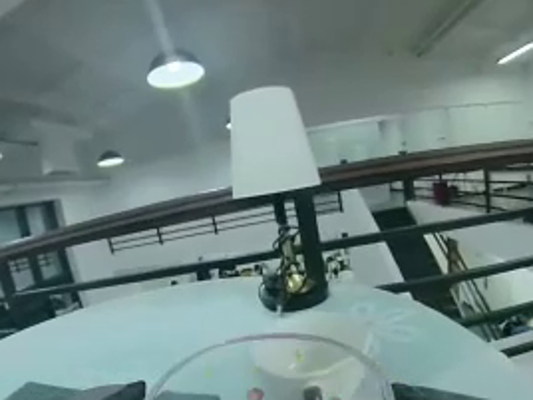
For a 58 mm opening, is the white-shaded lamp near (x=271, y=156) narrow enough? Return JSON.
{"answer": false}
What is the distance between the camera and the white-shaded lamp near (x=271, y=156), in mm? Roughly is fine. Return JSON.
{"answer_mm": 473}
